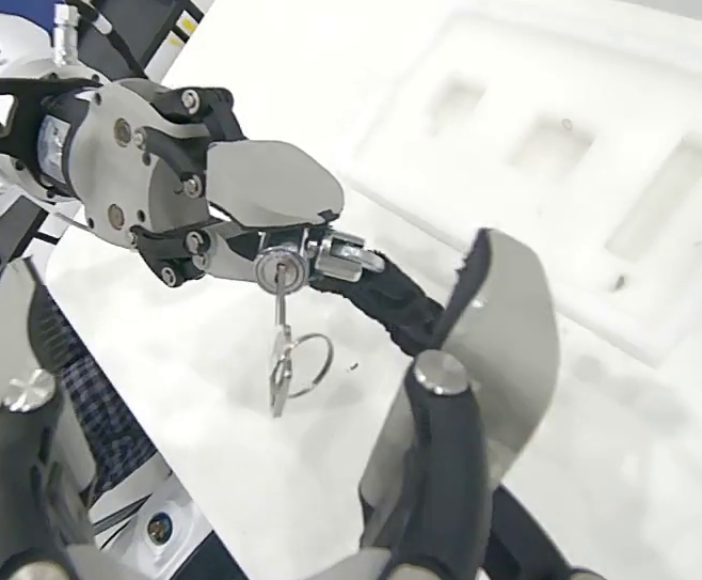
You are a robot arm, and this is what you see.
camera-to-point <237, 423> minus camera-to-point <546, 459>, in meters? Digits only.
0.096
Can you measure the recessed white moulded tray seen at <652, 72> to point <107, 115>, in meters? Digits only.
0.409
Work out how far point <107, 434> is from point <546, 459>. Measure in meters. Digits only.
0.579
